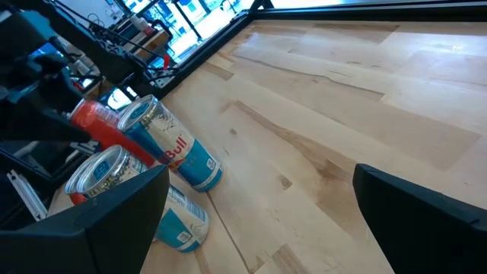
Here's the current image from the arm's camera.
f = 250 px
In the wrist camera's frame, what's the left/right, up/down and forward/back translation from the silver-and-blue drink can seen at [149, 125] to the silver can seen at [116, 167]? Use mm. A rough figure will do.
11 mm left, 38 mm down, 47 mm back.

in this photo, which way does the blue-tab can seen at [183, 227] have to slide to end up at the red can seen at [95, 118]: right or left?
Left.

From the blue-tab can seen at [183, 227], is the silver-and-blue drink can seen at [149, 125] down or up in the frame?
Up.

In the image, to move the blue-tab can seen at [183, 227] to the red can seen at [95, 118], is the direction down or up?
Up.

